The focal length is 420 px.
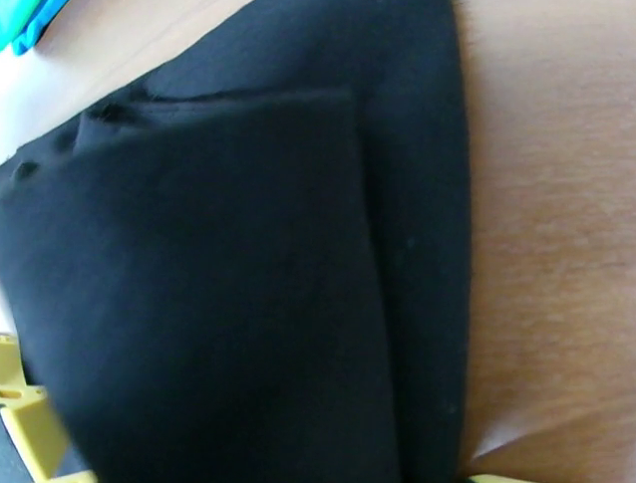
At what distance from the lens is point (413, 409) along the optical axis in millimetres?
79

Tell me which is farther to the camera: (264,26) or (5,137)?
(5,137)

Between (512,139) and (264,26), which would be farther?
(264,26)

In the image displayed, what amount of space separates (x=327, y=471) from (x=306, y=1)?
105mm

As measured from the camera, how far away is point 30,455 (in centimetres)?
9.7

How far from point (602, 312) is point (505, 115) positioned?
44 millimetres

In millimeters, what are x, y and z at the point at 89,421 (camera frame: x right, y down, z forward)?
(-42, 32, 63)

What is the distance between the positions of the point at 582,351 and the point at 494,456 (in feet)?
0.102

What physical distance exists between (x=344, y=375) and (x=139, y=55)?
0.136 metres

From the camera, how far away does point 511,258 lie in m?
0.077

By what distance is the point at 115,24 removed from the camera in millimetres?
148

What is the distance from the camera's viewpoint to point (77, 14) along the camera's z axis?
172 millimetres

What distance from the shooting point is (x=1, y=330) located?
0.255 metres

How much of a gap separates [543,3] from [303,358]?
90 mm

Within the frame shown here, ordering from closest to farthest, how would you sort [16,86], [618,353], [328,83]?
1. [618,353]
2. [328,83]
3. [16,86]

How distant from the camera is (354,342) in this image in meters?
0.077

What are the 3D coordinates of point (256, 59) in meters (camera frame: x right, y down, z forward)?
(-0.015, -0.046, 0.097)

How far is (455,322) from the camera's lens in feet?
0.257

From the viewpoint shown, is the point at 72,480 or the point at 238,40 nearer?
the point at 72,480

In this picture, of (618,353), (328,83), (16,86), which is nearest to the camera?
(618,353)

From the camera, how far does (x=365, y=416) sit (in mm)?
76

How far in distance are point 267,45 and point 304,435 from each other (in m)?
0.088

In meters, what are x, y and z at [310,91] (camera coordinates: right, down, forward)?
(-0.001, -0.032, 0.086)
